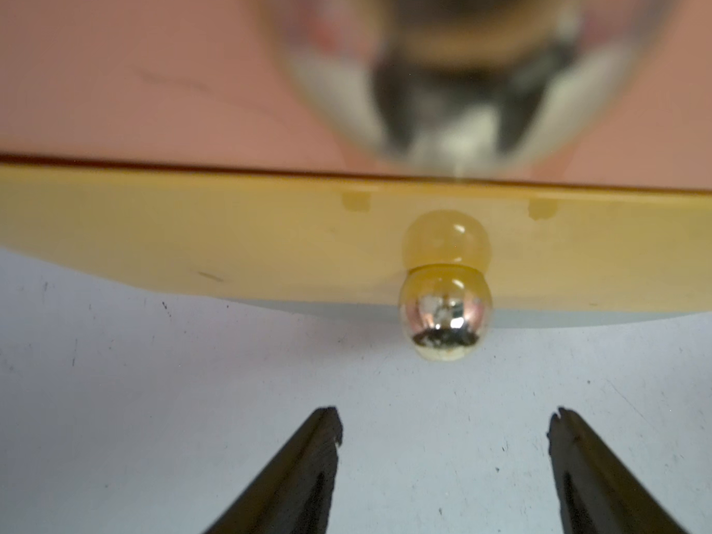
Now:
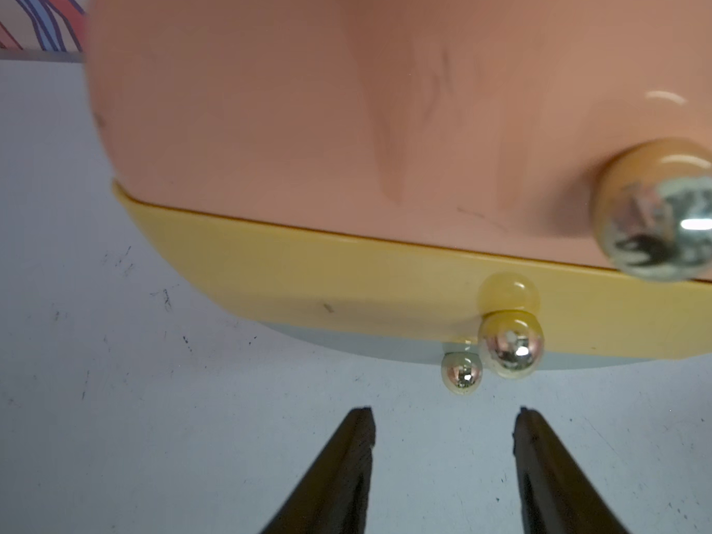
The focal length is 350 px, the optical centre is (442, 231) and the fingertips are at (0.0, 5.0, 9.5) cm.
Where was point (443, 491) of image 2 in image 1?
[434, 459]
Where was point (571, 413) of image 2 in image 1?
[589, 374]
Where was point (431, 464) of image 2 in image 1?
[421, 430]
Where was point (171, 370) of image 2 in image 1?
[152, 337]
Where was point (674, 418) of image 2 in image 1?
out of view
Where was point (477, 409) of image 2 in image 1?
[474, 370]
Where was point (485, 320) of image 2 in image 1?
[408, 279]
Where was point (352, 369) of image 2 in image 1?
[333, 329]
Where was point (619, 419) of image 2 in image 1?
[652, 381]
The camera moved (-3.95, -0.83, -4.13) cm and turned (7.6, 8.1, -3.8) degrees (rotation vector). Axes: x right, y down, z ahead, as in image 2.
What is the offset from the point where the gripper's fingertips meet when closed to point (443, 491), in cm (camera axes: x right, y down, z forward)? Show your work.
In image 1: (434, 459)
Lens distortion: small
Without the rotation = (434, 459) rotated by (-7.6, -8.1, 3.8) degrees = (362, 534)
Parallax in x = 362 − 443 = -81 px
Pixels from centre = 362 − 442 = -80 px
Depth = (focal length × move right − pixels from centre × move ahead) ÷ parallax = (350 × (-3.95) − (-80) × (-4.13)) ÷ (-81) = (-1382.5 − 330.4) ÷ (-81) = -1712.9 ÷ (-81) = 21.1 cm
Right of the camera ≈ 0.1 cm
Down from the camera ≈ 14.7 cm
From the fingertips = (right, down, depth) − fingertips = (0.1, 14.7, 21.1) − (0.0, 5.0, 9.5) = (0.1, 9.7, 11.6) cm
Would the fingertips close on that exact spot? no
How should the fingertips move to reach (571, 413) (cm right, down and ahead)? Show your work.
In image 1: (589, 374)
Lens distortion: small
Without the rotation = (589, 374) rotated by (-7.6, -8.1, 3.8) degrees = (530, 431)
Parallax in x = 530 − 571 = -41 px
Pixels from centre = 530 − 442 = 88 px
Depth = (focal length × move right − pixels from centre × move ahead) ÷ parallax = (350 × (-3.95) − 88 × (-4.13)) ÷ (-41) = (-1382.5 − (-363.44)) ÷ (-41) = -1019.06 ÷ (-41) = 24.9 cm
Right of the camera ≈ 9.2 cm
Down from the camera ≈ 12.2 cm
From the fingertips = (right, down, depth) − fingertips = (9.2, 12.2, 24.9) − (0.0, 5.0, 9.5) = (9.2, 7.2, 15.4) cm
Would the fingertips close on that exact spot? no
